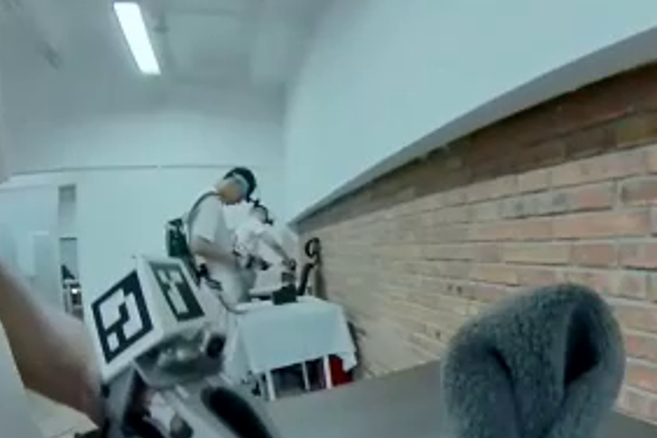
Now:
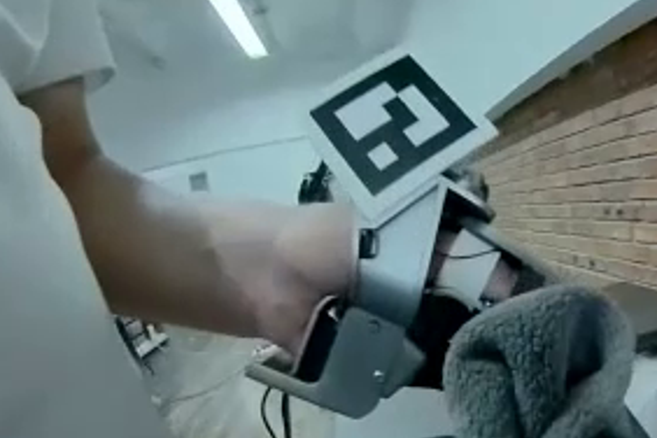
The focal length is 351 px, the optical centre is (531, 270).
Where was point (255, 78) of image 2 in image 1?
[143, 95]
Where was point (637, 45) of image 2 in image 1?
[481, 142]
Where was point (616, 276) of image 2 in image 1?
hidden
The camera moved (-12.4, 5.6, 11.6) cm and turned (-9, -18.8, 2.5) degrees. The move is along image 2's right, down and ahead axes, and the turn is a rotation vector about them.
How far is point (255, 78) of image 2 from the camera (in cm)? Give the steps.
In image 1: (143, 95)
Lens distortion: too large to triangulate
Estimated depth: about 311.9 cm
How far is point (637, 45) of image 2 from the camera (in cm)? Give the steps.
In image 1: (481, 142)
Lens distortion: too large to triangulate
Estimated depth: about 81.1 cm
